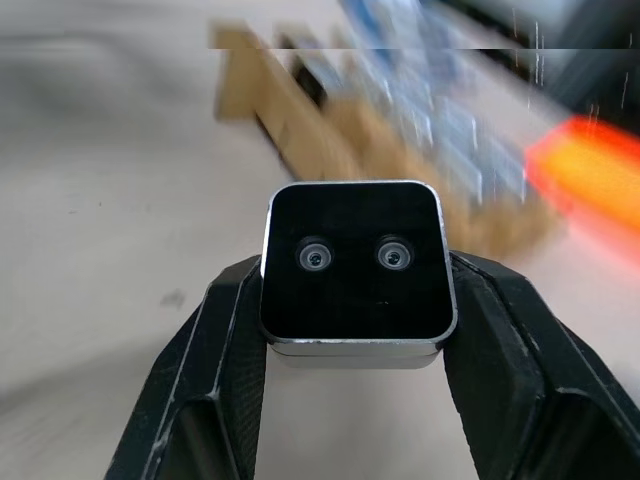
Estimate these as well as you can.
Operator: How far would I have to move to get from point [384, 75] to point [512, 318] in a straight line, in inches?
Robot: Close to 9.4 in.
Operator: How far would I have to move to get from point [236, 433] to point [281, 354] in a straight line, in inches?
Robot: Close to 0.9 in.
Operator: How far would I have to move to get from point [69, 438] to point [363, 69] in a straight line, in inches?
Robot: Close to 10.1 in.
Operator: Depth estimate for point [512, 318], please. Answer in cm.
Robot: Roughly 6.6 cm from the viewpoint.
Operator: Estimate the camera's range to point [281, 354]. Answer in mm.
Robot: I'd estimate 86 mm.
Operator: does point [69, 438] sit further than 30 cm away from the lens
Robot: No.
